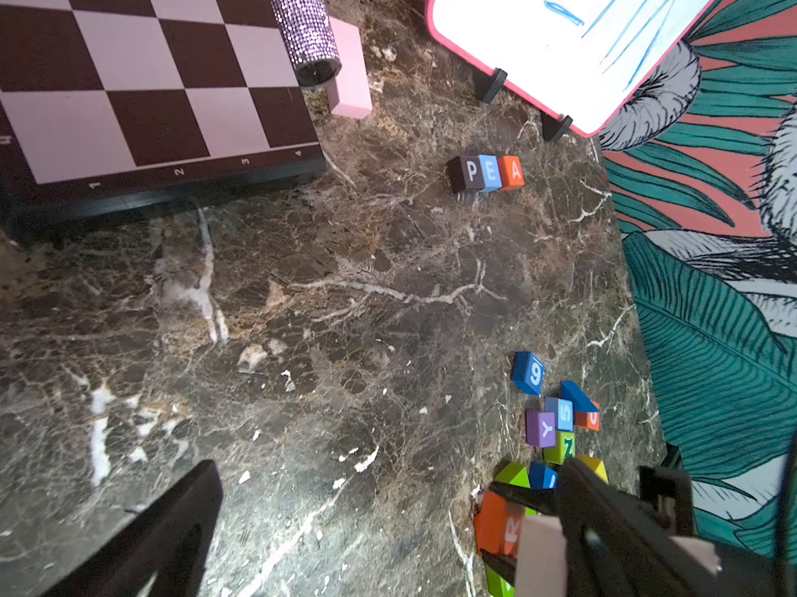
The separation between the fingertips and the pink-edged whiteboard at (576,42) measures 0.436m.
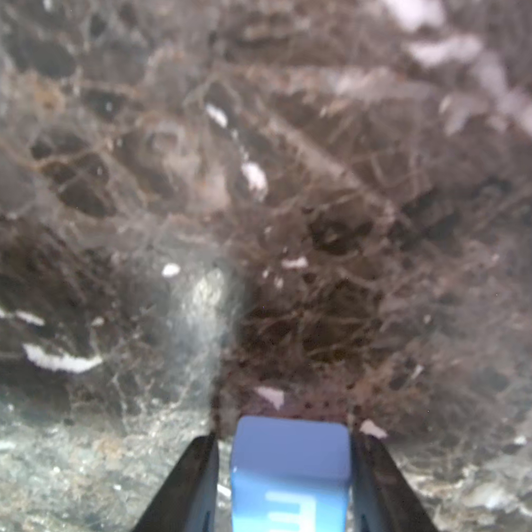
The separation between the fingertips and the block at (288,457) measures 0.012m.
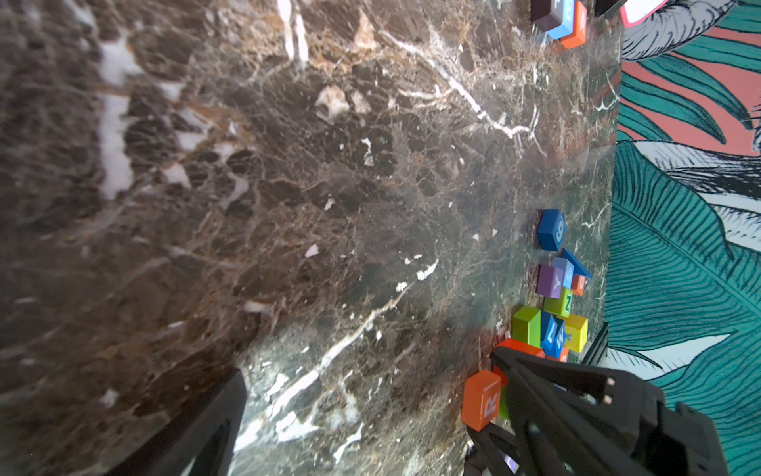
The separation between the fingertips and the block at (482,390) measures 0.131m.
